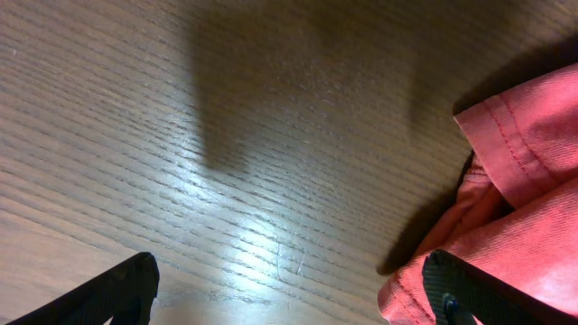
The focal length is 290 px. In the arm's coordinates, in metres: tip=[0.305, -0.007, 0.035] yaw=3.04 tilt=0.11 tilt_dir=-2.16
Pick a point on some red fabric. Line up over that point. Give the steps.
Red fabric: at (518, 126)
Where the gripper would land: (284, 198)
Error right in the picture ≈ 0.094 m
Error up in the picture ≈ 0.039 m
Picture right, in the arm's axes = (cos(yaw), sin(yaw)) = (cos(3.04), sin(3.04)) = (-0.995, 0.101)
Picture up, in the arm's axes = (-sin(yaw), cos(yaw)) = (-0.101, -0.995)
Move = error right × picture right + error up × picture up = 0.094 × (-0.995, 0.101) + 0.039 × (-0.101, -0.995) = (-0.097, -0.029) m
New position = tip + move = (0.305, -0.007) + (-0.097, -0.029) = (0.208, -0.036) m
Length of the move = √((-0.097)² + (-0.029)²) = 0.101 m
Lined up to begin with (within 0.02 m)? 0.101 ≥ 0.02, so no
